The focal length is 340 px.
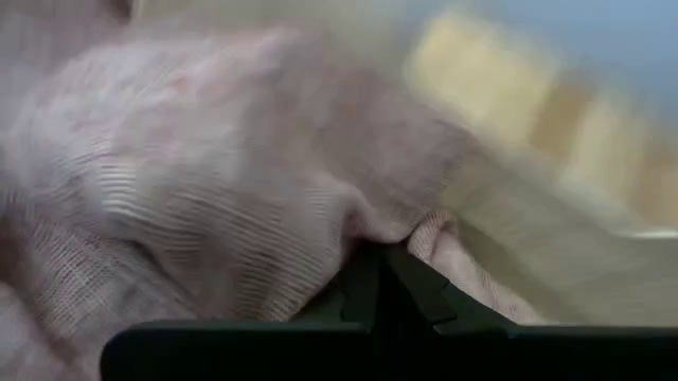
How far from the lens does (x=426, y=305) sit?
0.207 feet

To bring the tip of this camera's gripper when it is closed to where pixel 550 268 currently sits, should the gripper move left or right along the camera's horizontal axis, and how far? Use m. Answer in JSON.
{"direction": "right", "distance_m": 0.155}

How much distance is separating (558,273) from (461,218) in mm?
86

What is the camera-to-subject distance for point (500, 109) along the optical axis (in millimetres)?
334

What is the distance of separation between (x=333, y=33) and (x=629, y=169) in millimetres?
318

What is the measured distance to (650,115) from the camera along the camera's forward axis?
362 mm

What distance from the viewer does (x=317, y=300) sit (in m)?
0.065

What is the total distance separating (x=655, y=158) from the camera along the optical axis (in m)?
0.337

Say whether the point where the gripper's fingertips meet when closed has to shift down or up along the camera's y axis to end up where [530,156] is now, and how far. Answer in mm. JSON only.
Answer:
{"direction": "up", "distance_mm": 54}

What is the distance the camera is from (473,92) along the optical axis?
33.8cm

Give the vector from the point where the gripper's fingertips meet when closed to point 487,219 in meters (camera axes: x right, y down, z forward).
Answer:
(0.109, 0.002, 0.169)

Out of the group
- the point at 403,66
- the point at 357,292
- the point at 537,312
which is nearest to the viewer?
the point at 357,292

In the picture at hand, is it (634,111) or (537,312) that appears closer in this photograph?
(537,312)

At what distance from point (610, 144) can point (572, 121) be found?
0.042m

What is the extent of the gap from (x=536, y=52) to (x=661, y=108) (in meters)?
0.146

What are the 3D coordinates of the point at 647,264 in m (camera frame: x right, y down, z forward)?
(0.254, 0.058, 0.281)

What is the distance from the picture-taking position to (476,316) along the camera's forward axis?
59mm

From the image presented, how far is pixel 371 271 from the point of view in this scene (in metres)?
0.079

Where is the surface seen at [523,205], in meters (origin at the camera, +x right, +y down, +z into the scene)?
(0.155, 0.010, 0.290)

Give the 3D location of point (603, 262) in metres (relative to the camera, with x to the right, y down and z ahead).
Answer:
(0.213, 0.056, 0.276)

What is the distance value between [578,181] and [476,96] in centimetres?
12.2

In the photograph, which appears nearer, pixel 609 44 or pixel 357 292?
pixel 357 292

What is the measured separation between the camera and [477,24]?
38.2 centimetres

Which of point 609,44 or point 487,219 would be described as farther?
point 609,44

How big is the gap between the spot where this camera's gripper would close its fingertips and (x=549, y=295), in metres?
0.218

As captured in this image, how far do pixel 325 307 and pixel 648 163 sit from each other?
0.410m

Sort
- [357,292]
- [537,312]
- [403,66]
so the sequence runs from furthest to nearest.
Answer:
[403,66], [537,312], [357,292]
